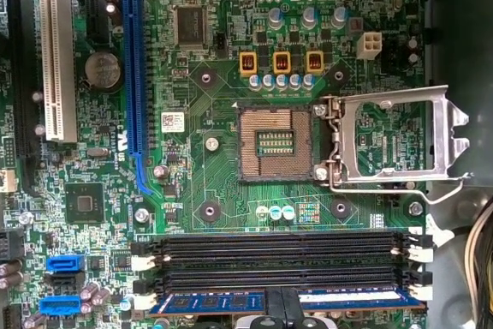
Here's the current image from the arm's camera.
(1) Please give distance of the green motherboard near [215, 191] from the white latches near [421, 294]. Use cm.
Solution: 12.6 centimetres.
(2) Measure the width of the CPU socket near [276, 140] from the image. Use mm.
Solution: 40 millimetres.
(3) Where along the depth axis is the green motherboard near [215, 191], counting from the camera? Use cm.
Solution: 19.4 centimetres.
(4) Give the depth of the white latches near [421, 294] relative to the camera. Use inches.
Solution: 7.1 inches.
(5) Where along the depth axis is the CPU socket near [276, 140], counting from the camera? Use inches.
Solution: 7.6 inches.
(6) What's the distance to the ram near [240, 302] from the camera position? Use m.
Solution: 0.177 metres.
